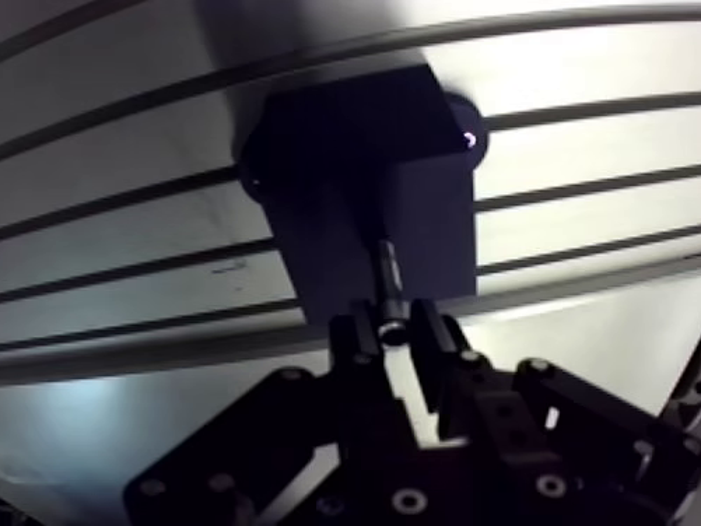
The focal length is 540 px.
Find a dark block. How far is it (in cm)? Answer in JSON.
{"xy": [336, 155], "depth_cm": 18.4}
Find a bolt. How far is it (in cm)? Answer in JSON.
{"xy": [389, 284], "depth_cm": 17.9}
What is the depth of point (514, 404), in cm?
10.7
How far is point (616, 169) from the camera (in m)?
0.251
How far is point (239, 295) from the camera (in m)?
0.323
